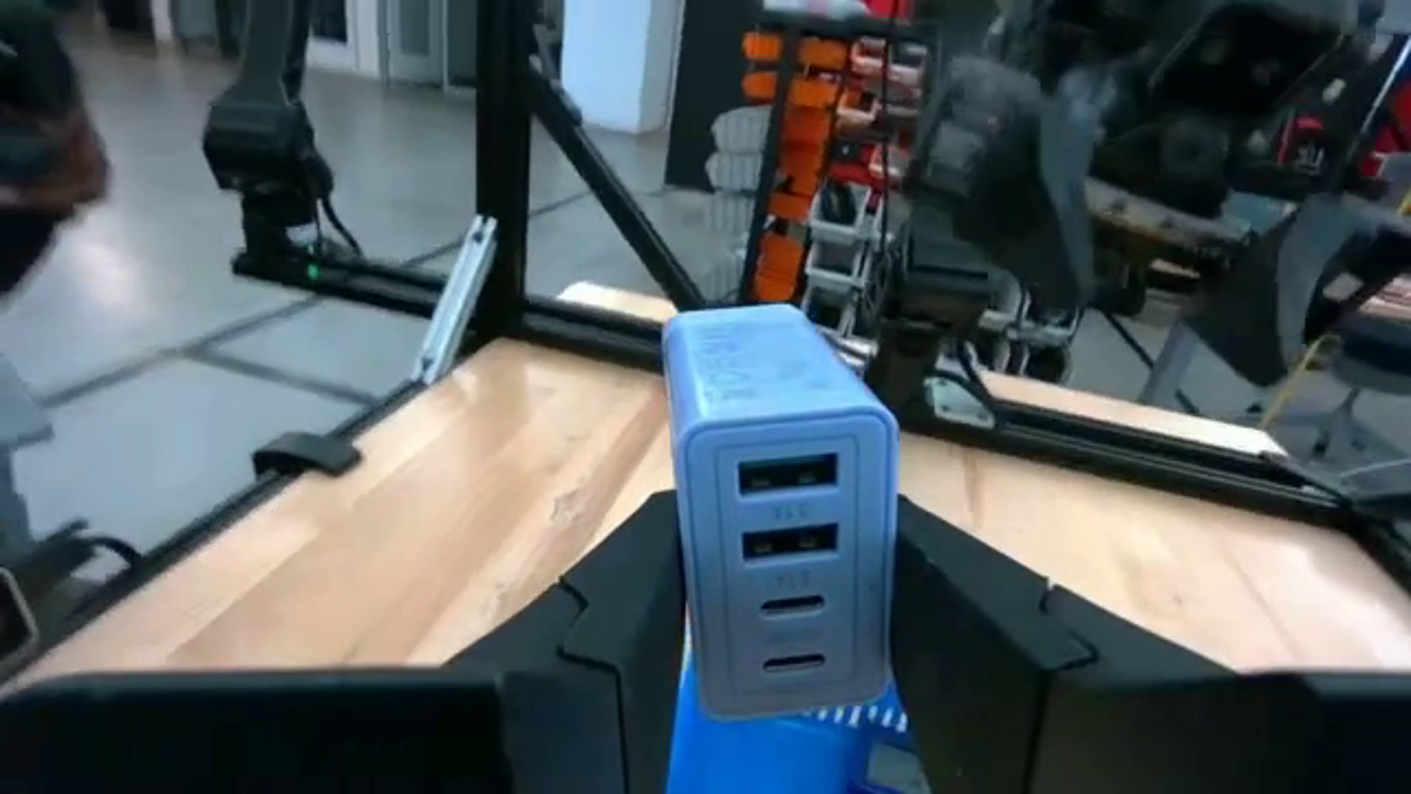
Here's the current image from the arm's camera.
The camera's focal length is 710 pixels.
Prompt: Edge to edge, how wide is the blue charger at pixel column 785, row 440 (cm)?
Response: 2.6 cm

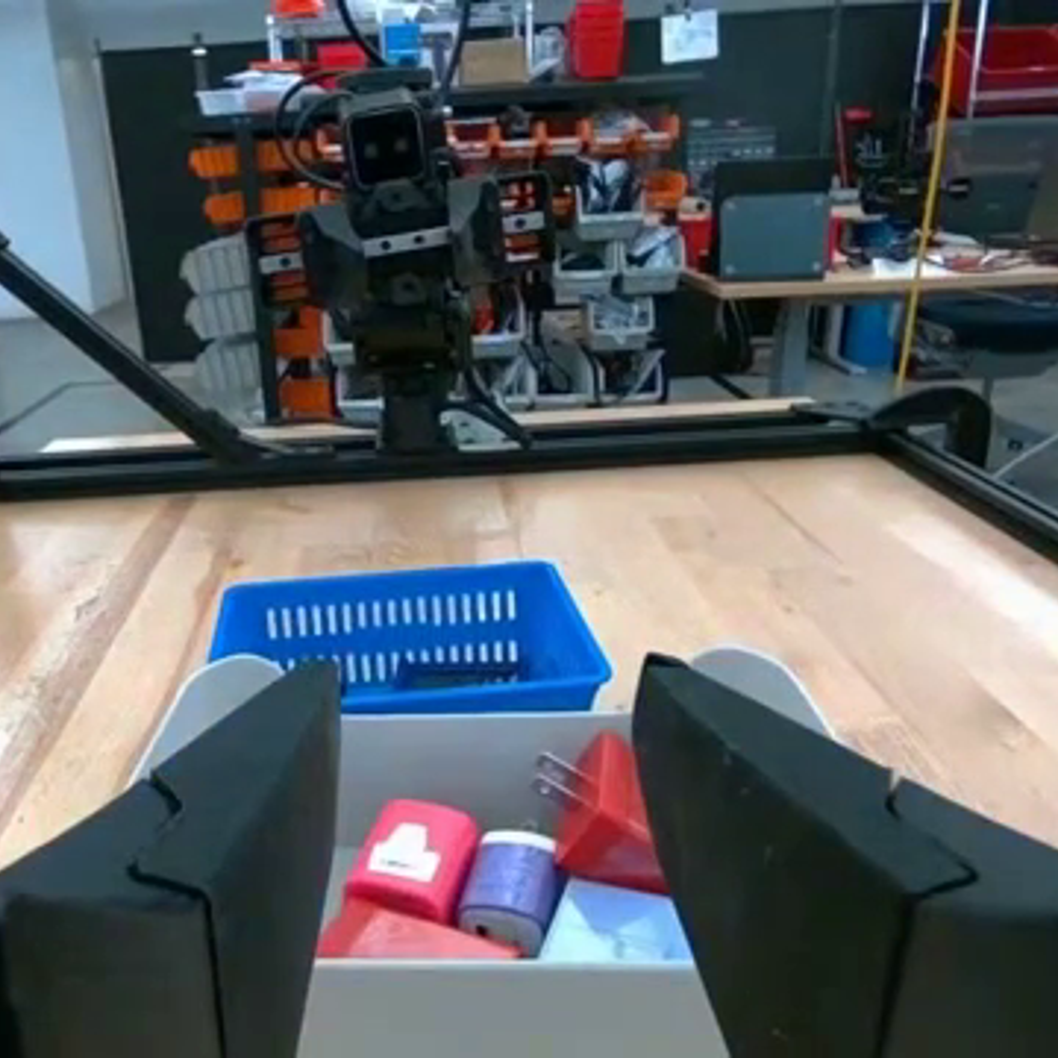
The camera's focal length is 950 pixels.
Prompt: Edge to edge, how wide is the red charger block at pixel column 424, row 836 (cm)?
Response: 3.3 cm

